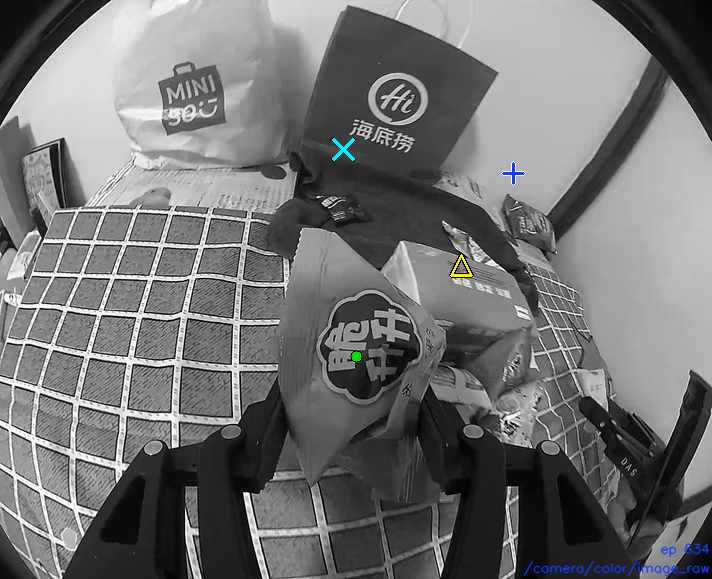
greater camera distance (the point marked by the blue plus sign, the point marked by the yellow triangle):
the point marked by the blue plus sign
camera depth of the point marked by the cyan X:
35.9 cm
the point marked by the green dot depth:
8.8 cm
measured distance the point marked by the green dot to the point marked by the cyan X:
37.1 cm
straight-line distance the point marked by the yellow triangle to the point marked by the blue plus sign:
47.1 cm
